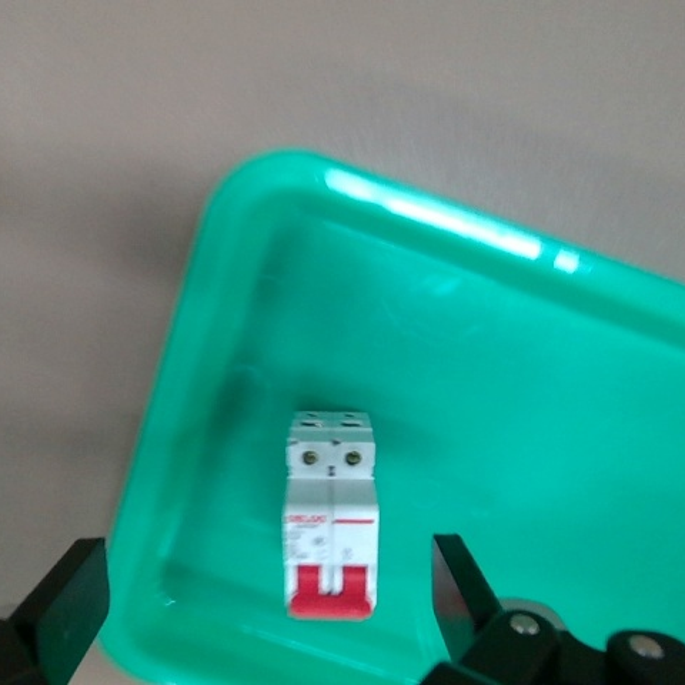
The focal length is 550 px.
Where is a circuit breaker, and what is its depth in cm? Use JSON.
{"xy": [328, 515], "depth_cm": 20.9}
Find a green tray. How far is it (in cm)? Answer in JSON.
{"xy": [274, 257], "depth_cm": 25.1}
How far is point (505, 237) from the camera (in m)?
0.218
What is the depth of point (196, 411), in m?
0.254
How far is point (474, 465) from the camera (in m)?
0.269
